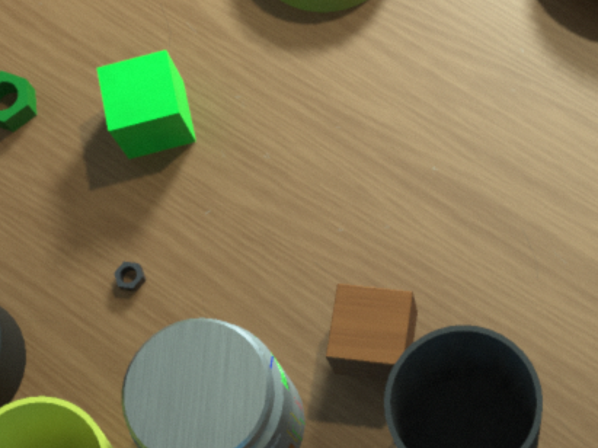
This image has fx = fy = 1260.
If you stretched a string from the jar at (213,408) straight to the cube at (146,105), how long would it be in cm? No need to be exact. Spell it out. twenty-two centimetres
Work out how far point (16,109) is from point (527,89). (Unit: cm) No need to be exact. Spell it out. thirty-two centimetres
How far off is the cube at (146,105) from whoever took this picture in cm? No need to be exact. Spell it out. seventy-eight centimetres
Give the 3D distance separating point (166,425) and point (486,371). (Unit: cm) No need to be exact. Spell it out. eighteen centimetres
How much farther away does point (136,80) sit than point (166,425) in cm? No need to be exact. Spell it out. fourteen centimetres
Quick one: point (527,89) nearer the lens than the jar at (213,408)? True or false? false
